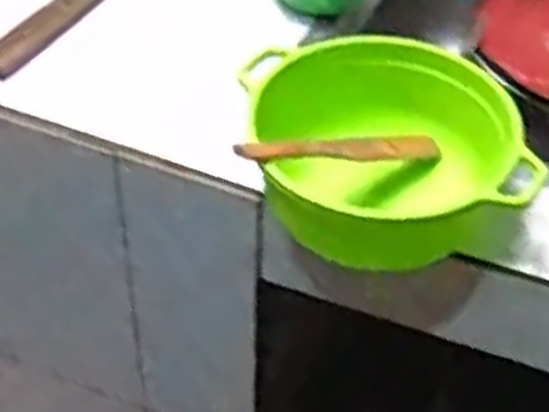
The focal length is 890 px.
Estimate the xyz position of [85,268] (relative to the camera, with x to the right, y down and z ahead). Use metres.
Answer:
(-0.209, 0.069, 1.006)

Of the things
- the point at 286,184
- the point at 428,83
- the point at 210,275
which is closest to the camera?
the point at 286,184

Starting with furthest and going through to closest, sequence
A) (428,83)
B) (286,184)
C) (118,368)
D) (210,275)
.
(118,368)
(210,275)
(428,83)
(286,184)

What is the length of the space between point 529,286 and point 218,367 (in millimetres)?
464

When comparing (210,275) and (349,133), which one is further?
(210,275)

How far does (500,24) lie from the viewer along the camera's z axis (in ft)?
3.035

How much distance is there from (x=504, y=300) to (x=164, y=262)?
40.2cm

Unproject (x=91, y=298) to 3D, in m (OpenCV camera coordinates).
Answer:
(-0.210, 0.107, 1.045)

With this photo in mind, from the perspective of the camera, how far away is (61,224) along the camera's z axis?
0.964m

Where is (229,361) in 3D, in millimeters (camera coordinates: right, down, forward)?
(-52, 182, 1049)

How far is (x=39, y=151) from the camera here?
34.23 inches

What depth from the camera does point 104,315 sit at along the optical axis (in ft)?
3.468

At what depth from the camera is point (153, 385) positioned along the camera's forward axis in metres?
1.100

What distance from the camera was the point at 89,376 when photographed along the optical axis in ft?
3.708

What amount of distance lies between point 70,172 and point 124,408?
39.3 centimetres

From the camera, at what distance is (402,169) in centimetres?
74.0

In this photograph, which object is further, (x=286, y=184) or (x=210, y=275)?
(x=210, y=275)

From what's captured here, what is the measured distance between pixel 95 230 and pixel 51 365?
0.908 ft

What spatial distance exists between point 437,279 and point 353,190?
0.329 ft

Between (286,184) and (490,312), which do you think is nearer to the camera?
(286,184)

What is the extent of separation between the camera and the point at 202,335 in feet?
3.404

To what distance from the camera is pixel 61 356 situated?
1127 mm

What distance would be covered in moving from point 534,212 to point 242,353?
17.21 inches
